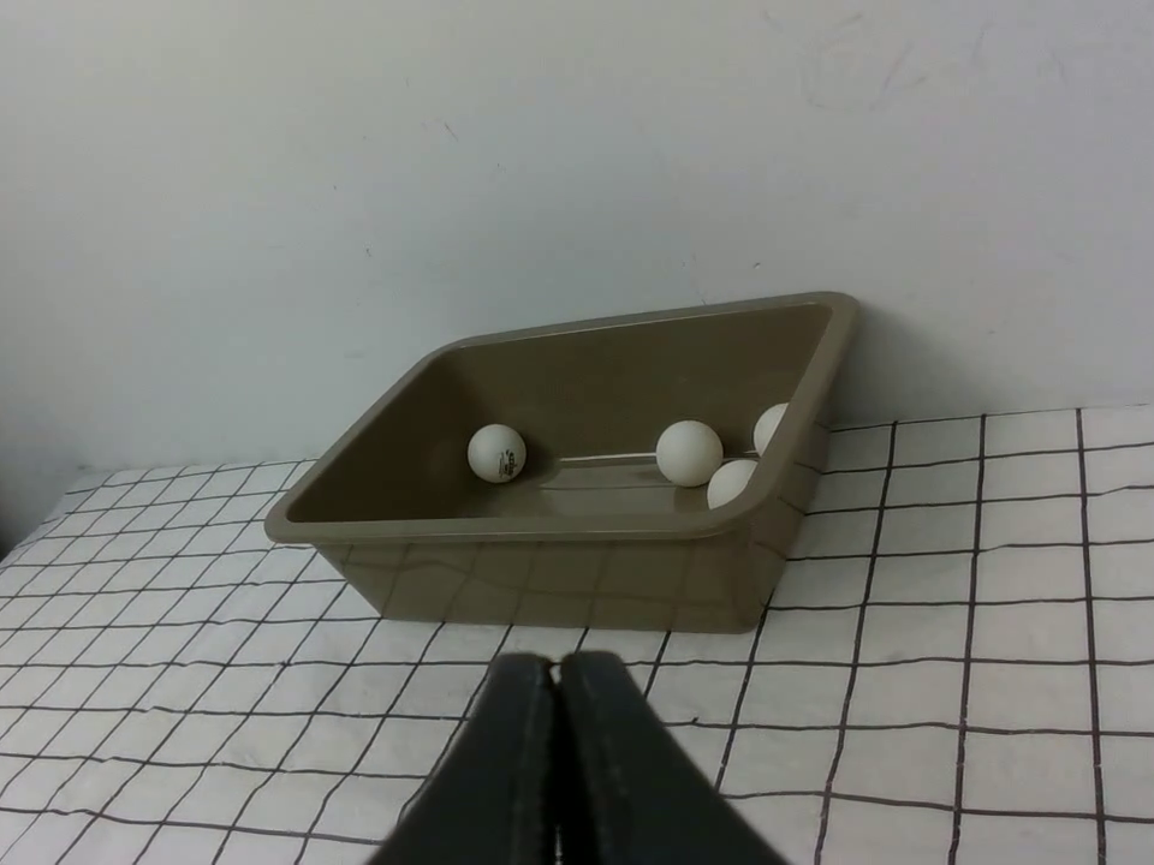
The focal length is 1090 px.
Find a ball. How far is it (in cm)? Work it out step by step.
Position in the image: (686, 452)
Endpoints: (655, 453), (721, 453)
Apparent size = 721 − 655 = 66 px
True size ≈ 4.0 cm
Distance from the camera = focal length × true size ÷ apparent size = 1090 × 4.0 ÷ 66 = 66.1 cm
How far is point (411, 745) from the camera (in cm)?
55.6
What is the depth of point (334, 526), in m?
0.614
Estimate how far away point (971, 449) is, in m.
0.607
